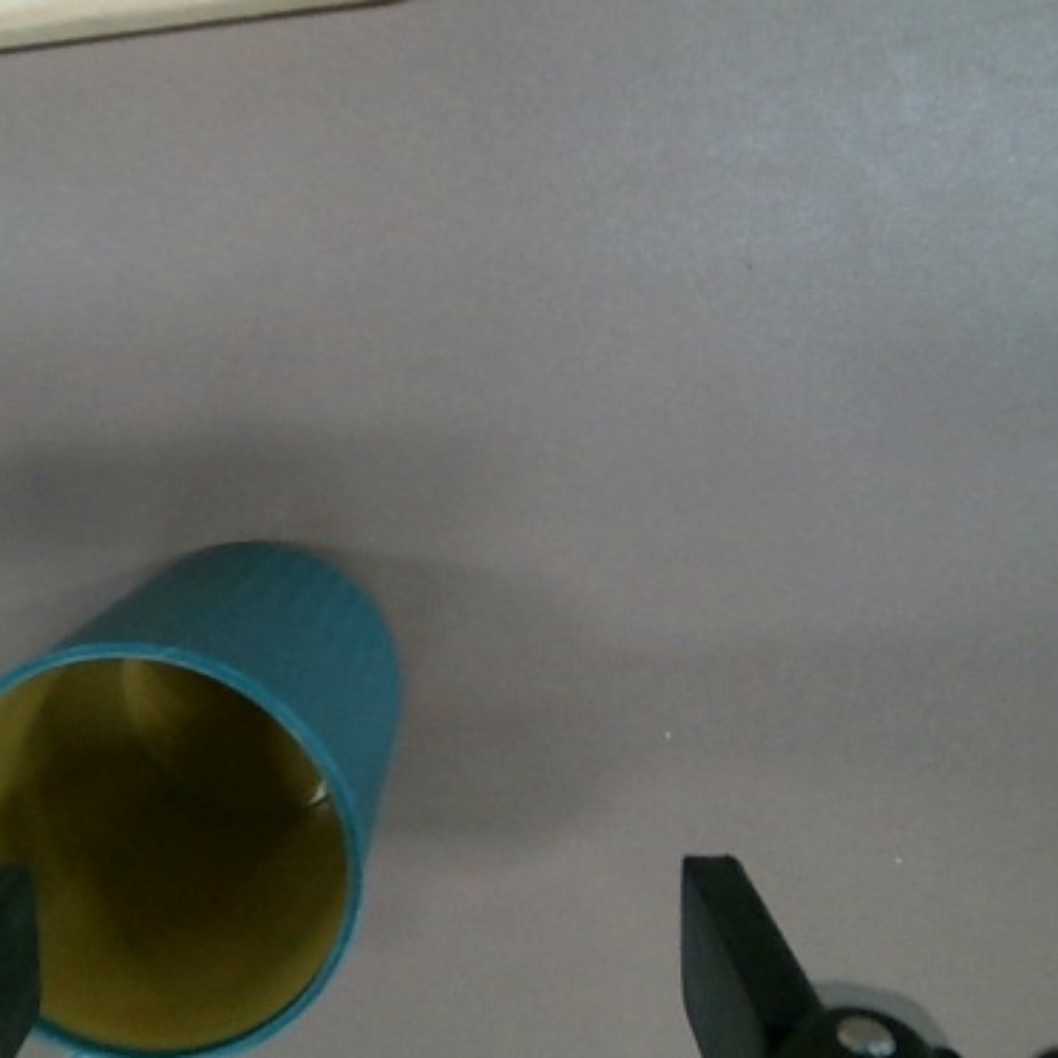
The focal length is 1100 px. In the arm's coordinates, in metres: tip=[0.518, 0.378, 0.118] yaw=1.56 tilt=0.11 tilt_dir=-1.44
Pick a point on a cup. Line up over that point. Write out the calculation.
Cup: pixel (182, 764)
Spot straight below the gripper: (386, 797)
Error right in the picture ≈ -0.066 m
Error up in the picture ≈ -0.030 m (measured parallel to the ground, though from here the point appears above the landing spot)
Picture right, in the arm's axes = (cos(yaw), sin(yaw)) = (cos(1.56), sin(1.56)) = (0.011, 1.000)
Picture up, in the arm's axes = (-sin(yaw), cos(yaw)) = (-1.000, 0.011)
Move = error right × picture right + error up × picture up = -0.066 × (0.011, 1.000) + (-0.030) × (-1.000, 0.011) = (0.029, -0.066) m
Goal = tip + move = (0.518, 0.378) + (0.029, -0.066) = (0.547, 0.312) m
Length of the move = √(0.029² + (-0.066)²) = 0.072 m
Lined up before the move (within 0.02 m)? 0.072 ≥ 0.02, so no
